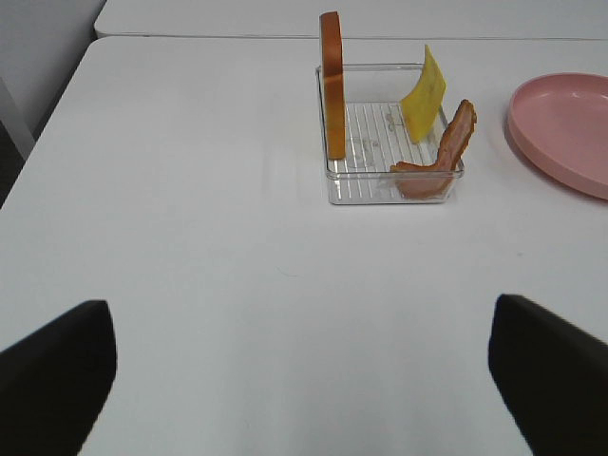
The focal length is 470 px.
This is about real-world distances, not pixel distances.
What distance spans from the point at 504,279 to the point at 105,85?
51.7cm

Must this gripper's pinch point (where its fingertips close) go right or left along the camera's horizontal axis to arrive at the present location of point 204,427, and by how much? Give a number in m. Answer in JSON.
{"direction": "left", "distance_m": 0.069}

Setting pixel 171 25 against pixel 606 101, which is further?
pixel 171 25

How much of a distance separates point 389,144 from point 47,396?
488 millimetres

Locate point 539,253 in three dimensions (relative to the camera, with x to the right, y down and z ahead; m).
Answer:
(0.223, 0.043, 0.444)

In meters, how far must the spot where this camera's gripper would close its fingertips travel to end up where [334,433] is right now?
0.249

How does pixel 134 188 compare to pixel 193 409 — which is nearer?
pixel 193 409

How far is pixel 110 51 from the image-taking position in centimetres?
65.4

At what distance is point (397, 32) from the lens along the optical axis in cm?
71.0

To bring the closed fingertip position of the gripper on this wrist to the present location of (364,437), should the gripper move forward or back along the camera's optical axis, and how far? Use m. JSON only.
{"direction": "forward", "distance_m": 0.211}

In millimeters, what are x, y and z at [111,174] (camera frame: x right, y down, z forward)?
(-201, -35, 499)

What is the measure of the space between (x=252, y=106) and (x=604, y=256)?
0.409 metres

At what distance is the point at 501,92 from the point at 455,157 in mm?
217

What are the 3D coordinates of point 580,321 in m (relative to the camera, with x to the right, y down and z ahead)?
(0.234, 0.096, 0.398)

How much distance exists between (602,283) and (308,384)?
280 mm

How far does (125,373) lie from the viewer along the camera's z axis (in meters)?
0.358

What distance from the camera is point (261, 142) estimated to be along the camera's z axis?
0.540 meters

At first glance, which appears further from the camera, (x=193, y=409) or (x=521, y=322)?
(x=193, y=409)

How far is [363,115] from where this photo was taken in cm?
57.8

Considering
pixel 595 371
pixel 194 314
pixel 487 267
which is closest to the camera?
pixel 595 371

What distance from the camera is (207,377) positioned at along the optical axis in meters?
0.357

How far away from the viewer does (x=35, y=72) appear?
1.898 ft

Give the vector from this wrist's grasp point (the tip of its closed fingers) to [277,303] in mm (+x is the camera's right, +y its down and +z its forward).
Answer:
(-21, 51, 280)

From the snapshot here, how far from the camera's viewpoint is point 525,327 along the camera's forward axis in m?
0.105

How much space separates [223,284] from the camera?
413mm

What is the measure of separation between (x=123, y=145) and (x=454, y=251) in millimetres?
371

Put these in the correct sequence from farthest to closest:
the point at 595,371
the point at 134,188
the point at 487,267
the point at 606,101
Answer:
the point at 606,101 → the point at 134,188 → the point at 487,267 → the point at 595,371
